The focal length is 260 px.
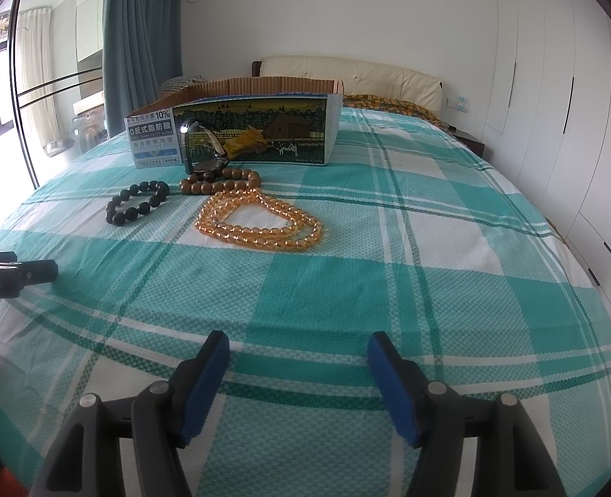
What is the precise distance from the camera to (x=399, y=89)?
1.963 meters

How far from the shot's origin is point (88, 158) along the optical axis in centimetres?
41.2

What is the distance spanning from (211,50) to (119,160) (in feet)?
8.235

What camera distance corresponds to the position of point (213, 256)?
0.171 m

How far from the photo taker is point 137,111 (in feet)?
0.993

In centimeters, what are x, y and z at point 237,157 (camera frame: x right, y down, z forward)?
(-8.3, -11.2, 30.3)

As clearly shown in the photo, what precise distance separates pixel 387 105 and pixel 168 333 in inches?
92.53

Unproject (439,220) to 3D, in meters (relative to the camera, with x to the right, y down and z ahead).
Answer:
(0.123, -0.027, 0.220)

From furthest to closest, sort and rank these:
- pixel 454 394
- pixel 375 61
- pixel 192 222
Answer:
pixel 375 61 → pixel 192 222 → pixel 454 394

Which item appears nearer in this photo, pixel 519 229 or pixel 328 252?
pixel 328 252

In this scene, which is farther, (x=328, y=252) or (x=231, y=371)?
(x=328, y=252)

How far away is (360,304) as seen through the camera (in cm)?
14.3

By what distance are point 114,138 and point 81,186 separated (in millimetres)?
348

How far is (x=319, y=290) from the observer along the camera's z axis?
0.495 ft

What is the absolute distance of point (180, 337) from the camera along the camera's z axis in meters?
0.120

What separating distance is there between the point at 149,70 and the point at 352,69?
5.466 ft

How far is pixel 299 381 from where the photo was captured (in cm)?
10.7

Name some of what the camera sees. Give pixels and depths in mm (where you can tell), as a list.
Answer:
- patterned pillow [392,105]: 1938 mm
- blue curtain [141,45]
- dark wristwatch [201,150]: 298 mm
- brown wooden bead bracelet [221,183]
- amber bead necklace [259,224]
- black bead bracelet [137,202]
